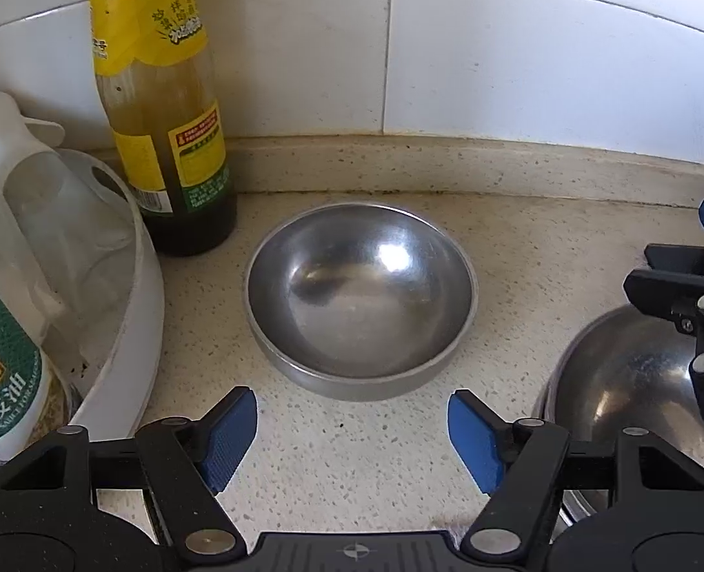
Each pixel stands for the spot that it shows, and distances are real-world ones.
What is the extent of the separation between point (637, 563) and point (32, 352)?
7.96 inches

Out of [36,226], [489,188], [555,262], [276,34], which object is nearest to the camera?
[36,226]

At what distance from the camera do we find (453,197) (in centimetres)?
35.0

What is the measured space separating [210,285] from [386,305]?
112 mm

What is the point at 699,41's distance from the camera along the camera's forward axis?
254 mm

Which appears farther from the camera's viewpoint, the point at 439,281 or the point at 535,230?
the point at 535,230

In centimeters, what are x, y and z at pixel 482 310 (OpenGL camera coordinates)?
(7.9, -1.5, -28.4)

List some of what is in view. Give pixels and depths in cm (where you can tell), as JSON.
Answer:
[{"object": "small steel bowl", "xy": [360, 296], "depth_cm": 25.9}, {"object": "tall sauce bottle", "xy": [157, 109], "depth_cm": 22.2}, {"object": "larger steel bowl", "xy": [634, 399]}]

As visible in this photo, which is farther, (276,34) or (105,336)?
(276,34)

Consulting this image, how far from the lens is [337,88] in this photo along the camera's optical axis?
0.303 m

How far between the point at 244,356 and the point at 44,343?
109mm

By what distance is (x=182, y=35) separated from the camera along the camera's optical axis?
0.204 metres

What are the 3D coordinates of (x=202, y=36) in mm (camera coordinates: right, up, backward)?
(-78, 130, -218)

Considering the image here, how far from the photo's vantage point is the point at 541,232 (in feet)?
1.084

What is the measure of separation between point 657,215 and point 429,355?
0.886 ft

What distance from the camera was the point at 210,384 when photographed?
247 millimetres

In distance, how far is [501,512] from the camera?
0.066 metres

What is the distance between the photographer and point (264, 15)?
10.21 inches
